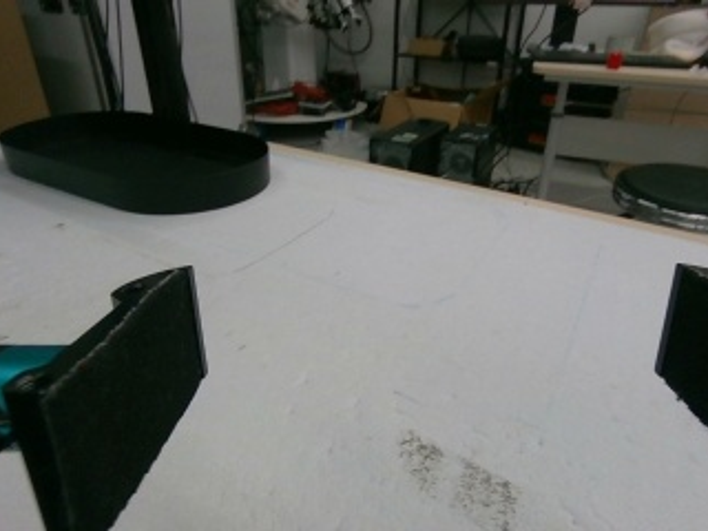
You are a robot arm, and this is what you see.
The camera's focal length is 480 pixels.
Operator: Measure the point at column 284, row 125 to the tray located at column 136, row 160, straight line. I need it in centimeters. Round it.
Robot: 254
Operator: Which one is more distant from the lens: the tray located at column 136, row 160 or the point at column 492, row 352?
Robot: tray located at column 136, row 160
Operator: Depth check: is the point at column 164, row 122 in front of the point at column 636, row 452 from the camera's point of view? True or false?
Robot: False.
